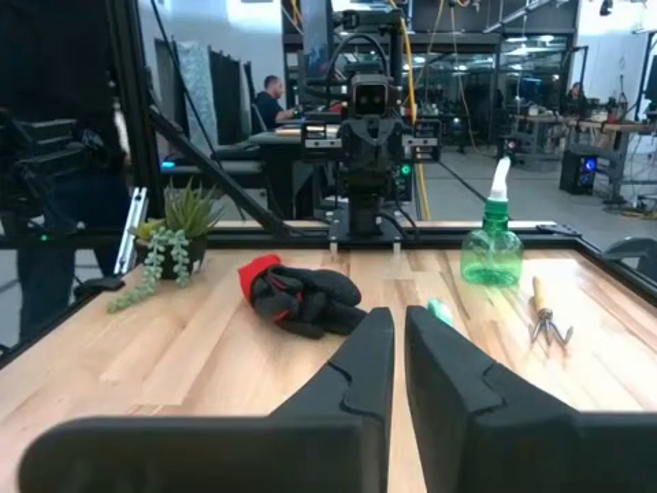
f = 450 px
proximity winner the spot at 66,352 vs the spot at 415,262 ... the spot at 66,352
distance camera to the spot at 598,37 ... 484 cm
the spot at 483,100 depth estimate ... 549 cm
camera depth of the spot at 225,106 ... 557 cm
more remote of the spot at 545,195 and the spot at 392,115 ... the spot at 545,195
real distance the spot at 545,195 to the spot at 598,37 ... 189 cm
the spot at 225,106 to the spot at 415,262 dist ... 537 cm
